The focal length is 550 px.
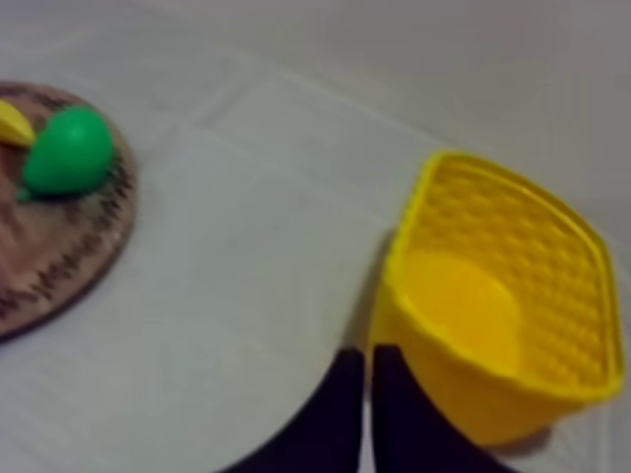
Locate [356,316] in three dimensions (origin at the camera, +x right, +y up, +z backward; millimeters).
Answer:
(31, -61, -412)

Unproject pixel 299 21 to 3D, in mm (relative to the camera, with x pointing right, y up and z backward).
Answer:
(-25, 262, -628)

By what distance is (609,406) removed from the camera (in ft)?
1.344

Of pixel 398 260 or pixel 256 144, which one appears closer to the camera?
pixel 398 260

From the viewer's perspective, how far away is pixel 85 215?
389mm

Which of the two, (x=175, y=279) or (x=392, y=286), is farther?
(x=175, y=279)

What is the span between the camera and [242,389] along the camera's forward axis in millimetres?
345

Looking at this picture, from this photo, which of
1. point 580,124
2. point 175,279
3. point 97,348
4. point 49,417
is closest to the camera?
point 49,417

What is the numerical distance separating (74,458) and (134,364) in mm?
76

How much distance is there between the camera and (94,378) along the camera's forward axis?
1.045ft

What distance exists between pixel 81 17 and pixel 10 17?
9.7cm

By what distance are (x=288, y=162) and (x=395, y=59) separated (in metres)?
0.207

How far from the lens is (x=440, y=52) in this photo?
1.938ft

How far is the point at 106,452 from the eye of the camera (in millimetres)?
288

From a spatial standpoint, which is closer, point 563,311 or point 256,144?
point 563,311

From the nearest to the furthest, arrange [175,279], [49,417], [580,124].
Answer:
[49,417] < [175,279] < [580,124]

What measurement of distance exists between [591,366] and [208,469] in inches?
10.38

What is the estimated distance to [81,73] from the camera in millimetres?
526

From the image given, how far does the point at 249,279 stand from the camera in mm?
411

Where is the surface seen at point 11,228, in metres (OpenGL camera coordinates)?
(-0.230, 0.006, -0.364)

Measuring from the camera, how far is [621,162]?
1.889 feet

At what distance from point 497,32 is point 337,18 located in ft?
0.620

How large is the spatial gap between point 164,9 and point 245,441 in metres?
0.579
